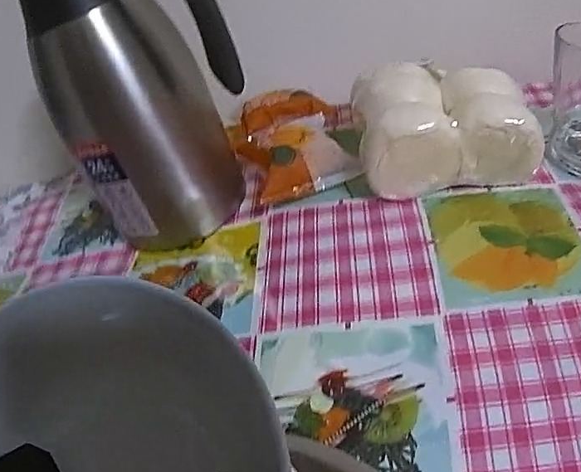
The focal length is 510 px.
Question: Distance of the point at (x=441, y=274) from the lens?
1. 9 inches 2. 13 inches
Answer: 2

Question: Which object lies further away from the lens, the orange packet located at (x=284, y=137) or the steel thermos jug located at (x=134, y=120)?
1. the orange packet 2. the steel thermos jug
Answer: 1

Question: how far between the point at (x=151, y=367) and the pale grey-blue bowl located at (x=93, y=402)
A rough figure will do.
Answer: 1 inch

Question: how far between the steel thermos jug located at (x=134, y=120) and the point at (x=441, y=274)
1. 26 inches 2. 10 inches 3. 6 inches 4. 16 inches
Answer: 2

